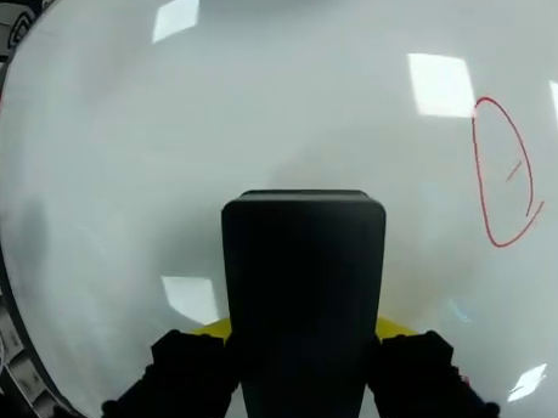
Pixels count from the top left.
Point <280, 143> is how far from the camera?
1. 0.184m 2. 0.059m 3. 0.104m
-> 3. 0.104m
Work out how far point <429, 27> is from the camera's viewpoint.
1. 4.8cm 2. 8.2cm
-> 2. 8.2cm
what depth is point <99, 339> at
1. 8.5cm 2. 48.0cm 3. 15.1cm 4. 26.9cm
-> 3. 15.1cm
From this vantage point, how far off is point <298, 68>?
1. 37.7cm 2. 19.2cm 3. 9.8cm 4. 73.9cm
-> 3. 9.8cm
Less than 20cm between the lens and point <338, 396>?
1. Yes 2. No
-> 1. Yes
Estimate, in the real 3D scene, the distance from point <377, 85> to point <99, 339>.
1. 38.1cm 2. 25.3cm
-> 2. 25.3cm
